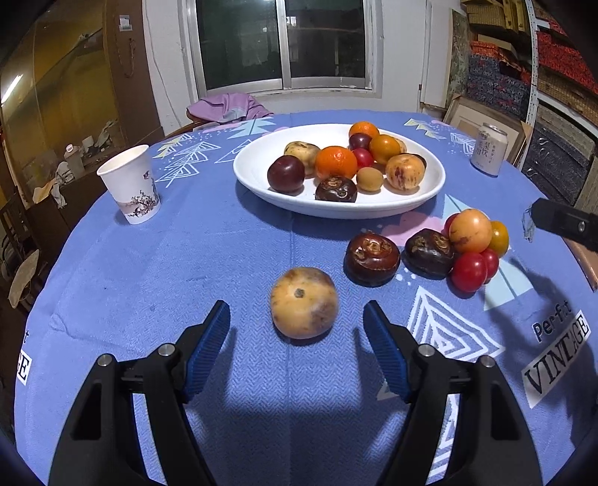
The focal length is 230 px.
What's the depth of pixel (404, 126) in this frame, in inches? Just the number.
17.9
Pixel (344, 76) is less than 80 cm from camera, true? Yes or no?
no
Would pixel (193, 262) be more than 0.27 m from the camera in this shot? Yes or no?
no
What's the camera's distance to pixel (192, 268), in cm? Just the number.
18.2
